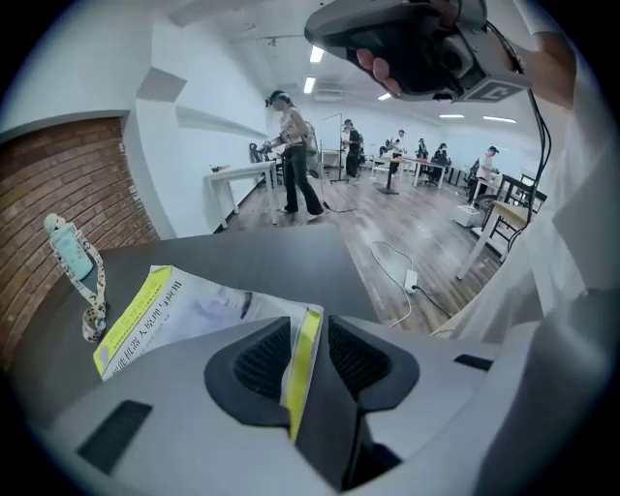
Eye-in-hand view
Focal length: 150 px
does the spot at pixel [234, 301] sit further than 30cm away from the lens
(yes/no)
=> No
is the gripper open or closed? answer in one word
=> closed
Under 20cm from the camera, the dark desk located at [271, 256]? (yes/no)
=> No
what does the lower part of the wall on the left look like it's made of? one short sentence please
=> it looks like it's made of reddish-brown brick.
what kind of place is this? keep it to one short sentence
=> it's a large white-walled room with a wood-look floor, where several people are at tables.
